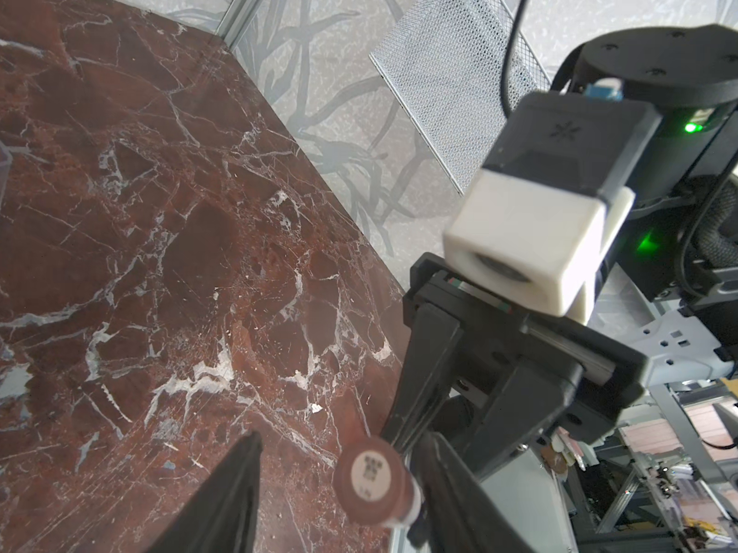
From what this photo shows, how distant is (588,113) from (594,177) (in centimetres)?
1.8

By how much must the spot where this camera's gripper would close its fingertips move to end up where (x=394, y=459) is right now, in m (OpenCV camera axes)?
(0.016, -0.006, -0.013)

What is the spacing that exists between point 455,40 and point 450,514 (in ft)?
2.023

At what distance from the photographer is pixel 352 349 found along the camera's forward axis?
45.1cm

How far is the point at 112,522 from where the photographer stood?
0.576 feet

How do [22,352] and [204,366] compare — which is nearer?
[22,352]

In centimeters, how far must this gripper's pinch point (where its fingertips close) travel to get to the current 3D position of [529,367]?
8.1

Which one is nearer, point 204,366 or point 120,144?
point 204,366

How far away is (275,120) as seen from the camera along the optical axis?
2.000 ft

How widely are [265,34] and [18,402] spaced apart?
0.730 metres

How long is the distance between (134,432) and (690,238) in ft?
1.148

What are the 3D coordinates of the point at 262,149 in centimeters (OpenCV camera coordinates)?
(-18.6, -20.6, 51.8)

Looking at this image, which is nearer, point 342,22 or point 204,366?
point 204,366

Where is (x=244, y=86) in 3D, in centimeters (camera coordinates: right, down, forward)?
(-24.1, -34.3, 57.2)

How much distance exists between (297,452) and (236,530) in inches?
9.80

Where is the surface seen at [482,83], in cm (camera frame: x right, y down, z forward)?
(18.7, -30.5, 54.2)

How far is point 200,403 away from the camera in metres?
0.248

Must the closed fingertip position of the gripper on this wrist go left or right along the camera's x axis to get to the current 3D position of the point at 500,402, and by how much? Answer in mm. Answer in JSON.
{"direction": "right", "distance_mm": 60}

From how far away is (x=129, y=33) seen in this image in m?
0.390

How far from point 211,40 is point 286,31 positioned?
0.517 ft

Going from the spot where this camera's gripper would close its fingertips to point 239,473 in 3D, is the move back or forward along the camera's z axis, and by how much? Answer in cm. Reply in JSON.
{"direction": "back", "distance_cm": 1.9}

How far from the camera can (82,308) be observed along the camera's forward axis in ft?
0.693

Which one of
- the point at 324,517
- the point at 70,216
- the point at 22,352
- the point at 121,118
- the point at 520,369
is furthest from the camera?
the point at 121,118

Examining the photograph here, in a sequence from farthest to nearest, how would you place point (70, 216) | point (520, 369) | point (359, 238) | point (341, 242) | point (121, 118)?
point (359, 238) → point (341, 242) → point (121, 118) → point (70, 216) → point (520, 369)

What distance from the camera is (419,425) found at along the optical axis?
0.151m

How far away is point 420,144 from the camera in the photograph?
0.658 meters

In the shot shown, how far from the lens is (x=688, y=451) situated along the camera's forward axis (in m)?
0.657
